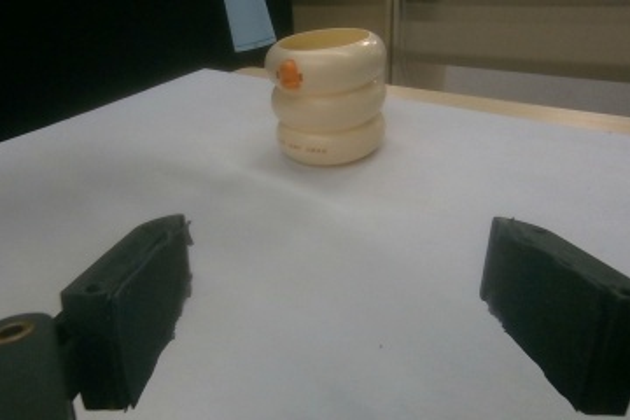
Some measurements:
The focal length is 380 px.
The cup @ (324, 65) is how far from the camera? I need it in millimetres. Number only.
=> 288
How wide is the cup @ (324, 65), so I know how far to open the claw? I need it in millimetres. Number only.
=> 95
